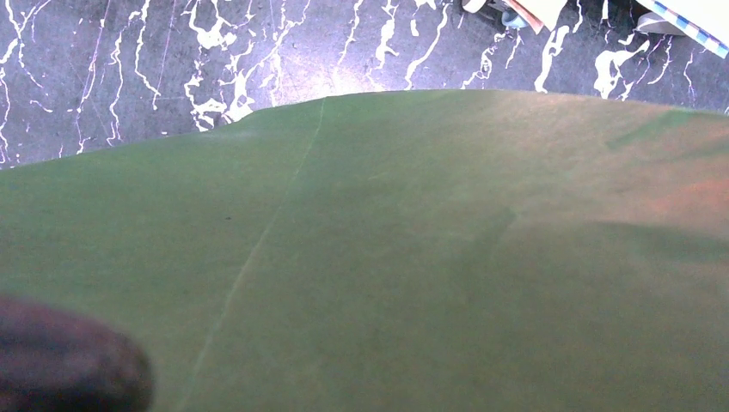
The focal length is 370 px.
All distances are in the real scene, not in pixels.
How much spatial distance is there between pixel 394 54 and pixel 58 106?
0.23 metres

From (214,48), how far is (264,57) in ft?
0.11

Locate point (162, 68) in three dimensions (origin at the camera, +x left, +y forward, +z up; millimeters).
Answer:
(137, 250, 96)

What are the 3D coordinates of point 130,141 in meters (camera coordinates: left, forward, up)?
(0.163, 0.256, 0.048)

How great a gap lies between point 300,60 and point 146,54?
10.2 cm

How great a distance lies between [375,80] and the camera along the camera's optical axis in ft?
0.90

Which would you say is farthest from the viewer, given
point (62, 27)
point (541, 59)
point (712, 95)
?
point (712, 95)

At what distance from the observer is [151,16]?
9.55 inches

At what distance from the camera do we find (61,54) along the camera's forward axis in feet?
0.79

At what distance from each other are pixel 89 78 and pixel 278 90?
12.3cm

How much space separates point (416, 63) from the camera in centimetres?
27.5

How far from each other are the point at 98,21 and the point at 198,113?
0.08 metres

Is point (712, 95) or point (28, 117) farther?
point (712, 95)

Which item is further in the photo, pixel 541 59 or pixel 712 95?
pixel 712 95

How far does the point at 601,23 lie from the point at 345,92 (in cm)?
21.0

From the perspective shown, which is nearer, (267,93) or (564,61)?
(267,93)

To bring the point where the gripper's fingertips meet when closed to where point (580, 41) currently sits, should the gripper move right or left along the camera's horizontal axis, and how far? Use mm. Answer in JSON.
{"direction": "right", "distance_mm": 177}

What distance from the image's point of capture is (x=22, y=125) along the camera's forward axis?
24.4cm

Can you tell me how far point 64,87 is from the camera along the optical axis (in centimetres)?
24.3

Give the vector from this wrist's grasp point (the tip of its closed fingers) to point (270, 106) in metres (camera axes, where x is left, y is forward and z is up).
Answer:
(0.060, 0.116, 0.092)

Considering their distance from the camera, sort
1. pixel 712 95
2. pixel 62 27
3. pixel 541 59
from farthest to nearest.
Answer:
pixel 712 95 > pixel 541 59 > pixel 62 27

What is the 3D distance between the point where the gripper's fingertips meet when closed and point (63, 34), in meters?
0.24

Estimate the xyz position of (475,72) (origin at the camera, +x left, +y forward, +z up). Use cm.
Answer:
(-8.4, 28.3, 10.5)

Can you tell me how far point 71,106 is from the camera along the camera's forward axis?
0.807 ft

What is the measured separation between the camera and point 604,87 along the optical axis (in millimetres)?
301

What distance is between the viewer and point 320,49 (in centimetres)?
26.3
